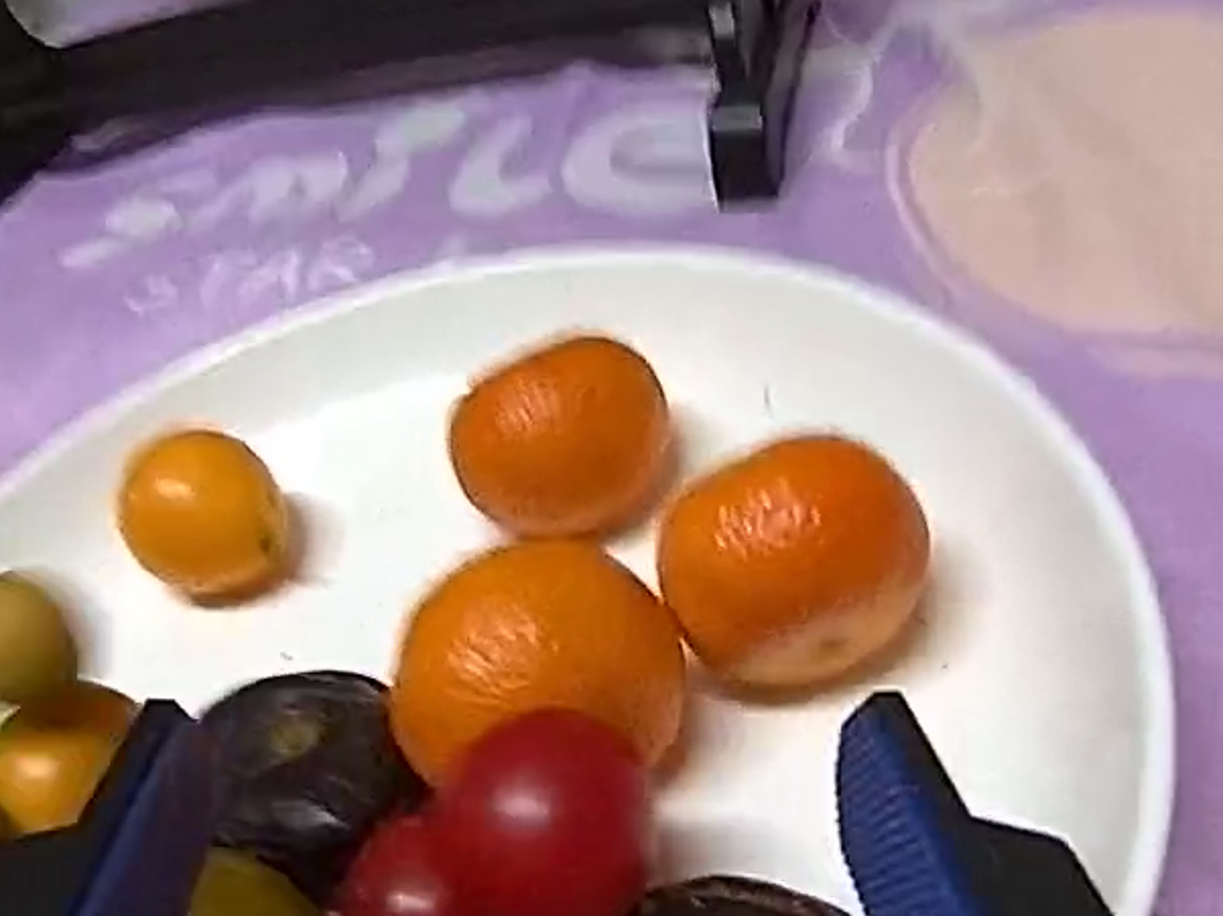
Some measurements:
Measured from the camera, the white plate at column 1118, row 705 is 15.4 cm away.
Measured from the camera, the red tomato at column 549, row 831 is 15.0 cm away.
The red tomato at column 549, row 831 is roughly 2.8 cm across.
